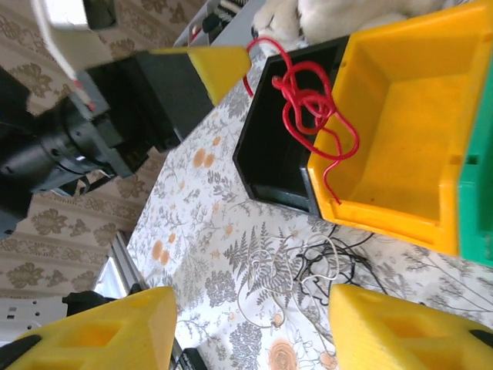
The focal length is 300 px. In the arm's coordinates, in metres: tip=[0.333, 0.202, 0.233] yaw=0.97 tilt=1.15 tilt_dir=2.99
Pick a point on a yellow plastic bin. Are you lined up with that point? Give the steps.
Yellow plastic bin: pixel (408, 88)
Where the gripper would land if lowered straight down: (449, 328)
Error right in the picture ~ 0.036 m, ignoring height (the point only appears left of the landing spot because of the viewpoint)
Error up in the picture ~ 0.223 m
Picture right, in the arm's axes = (cos(yaw), sin(yaw)) = (cos(0.97), sin(0.97)) = (0.565, 0.825)
Picture up, in the arm's axes = (-sin(yaw), cos(yaw)) = (-0.825, 0.565)
Move = error right * picture right + error up * picture up = 0.036 * (0.565, 0.825) + 0.223 * (-0.825, 0.565) = (-0.164, 0.156) m
New position = tip + move = (0.333, 0.202) + (-0.164, 0.156) = (0.169, 0.358) m
Distance to move = sqrt((-0.164)**2 + 0.156**2) = 0.226 m
Lined up (within 0.02 m)? 0.226 >= 0.02, so no
